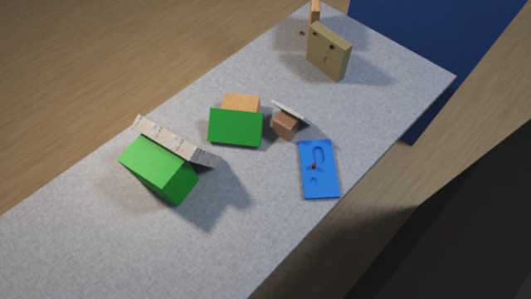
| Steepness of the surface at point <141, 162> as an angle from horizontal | 0 deg |
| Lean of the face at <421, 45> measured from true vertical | 0 deg |
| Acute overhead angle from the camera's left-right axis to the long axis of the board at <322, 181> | 88 deg |
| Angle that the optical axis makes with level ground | 61 deg |
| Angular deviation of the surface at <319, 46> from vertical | 0 deg |
